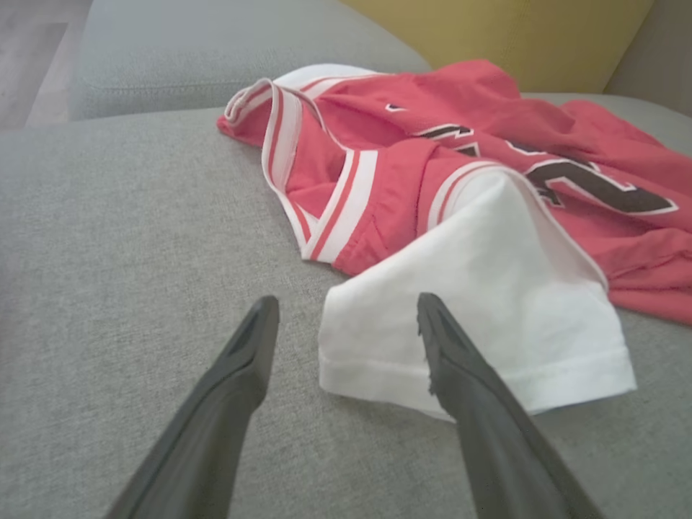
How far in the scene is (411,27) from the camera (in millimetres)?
701

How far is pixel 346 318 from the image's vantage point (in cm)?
11.5

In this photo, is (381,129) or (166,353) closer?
(166,353)

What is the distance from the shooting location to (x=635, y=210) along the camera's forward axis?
200 millimetres

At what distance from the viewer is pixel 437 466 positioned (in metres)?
0.122

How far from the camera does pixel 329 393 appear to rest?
0.134 meters

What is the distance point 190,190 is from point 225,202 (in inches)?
0.98

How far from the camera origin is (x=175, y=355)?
5.39 inches

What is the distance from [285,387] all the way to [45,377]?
8.9cm

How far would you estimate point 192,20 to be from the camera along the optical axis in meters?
0.530

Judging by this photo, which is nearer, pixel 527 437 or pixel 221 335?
pixel 527 437

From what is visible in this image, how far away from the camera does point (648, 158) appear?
24.1 cm

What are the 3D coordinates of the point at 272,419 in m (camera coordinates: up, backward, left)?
(-0.058, -0.125, 0.027)

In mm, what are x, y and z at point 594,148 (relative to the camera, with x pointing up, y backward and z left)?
(78, -246, -174)

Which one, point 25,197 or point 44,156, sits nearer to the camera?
point 25,197

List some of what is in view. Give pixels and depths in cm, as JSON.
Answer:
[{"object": "sleeve", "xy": [518, 318], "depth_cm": 13.0}]

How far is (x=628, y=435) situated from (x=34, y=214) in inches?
12.00

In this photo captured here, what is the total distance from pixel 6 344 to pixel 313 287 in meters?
0.125
